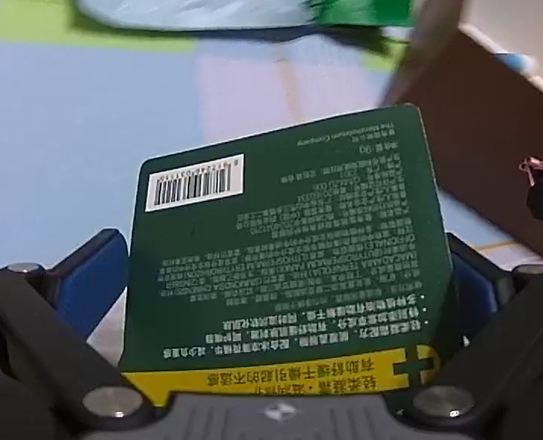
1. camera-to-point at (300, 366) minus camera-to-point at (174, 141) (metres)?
About -0.223 m
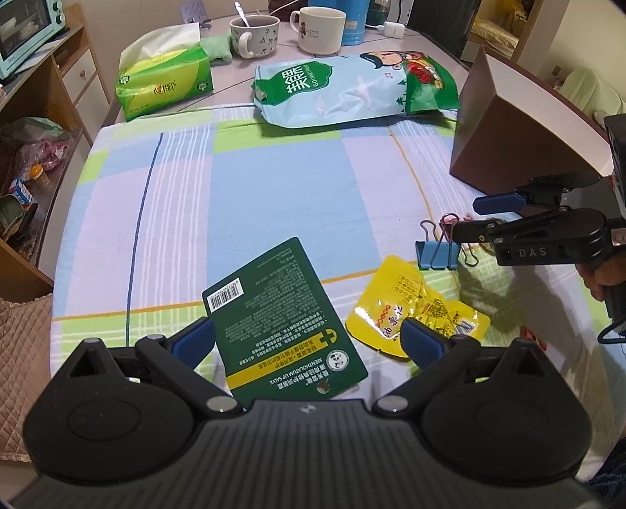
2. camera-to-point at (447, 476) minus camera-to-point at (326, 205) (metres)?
About -0.235 m
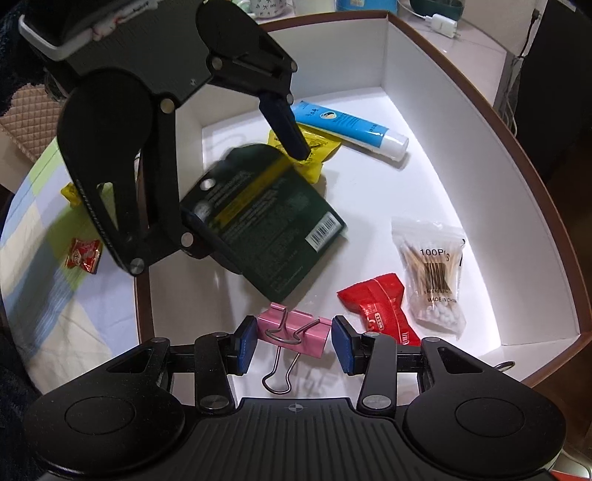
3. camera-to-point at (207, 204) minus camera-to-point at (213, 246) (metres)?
About 0.053 m
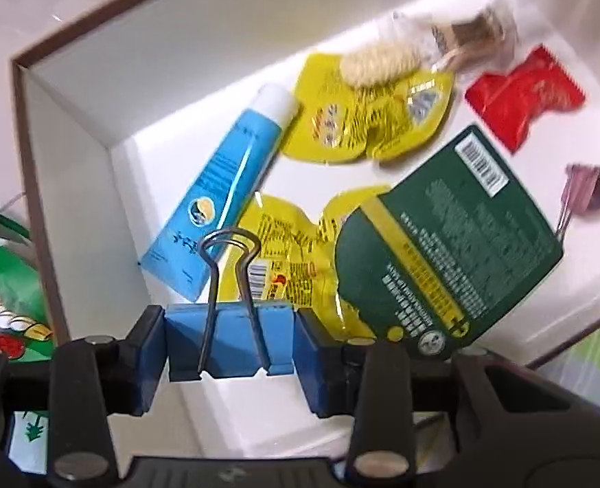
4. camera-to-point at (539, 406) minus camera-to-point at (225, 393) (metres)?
About -0.202 m
